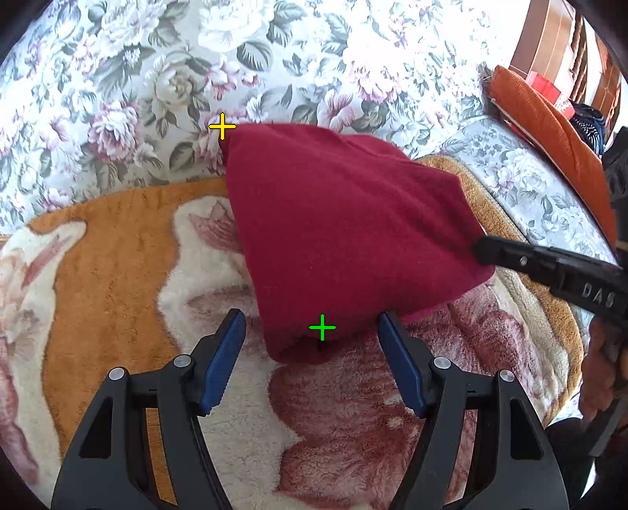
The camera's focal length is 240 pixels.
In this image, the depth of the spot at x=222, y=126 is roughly 0.254 m.
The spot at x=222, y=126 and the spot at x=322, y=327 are 0.264 m apart.
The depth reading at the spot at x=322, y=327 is 0.121 m.
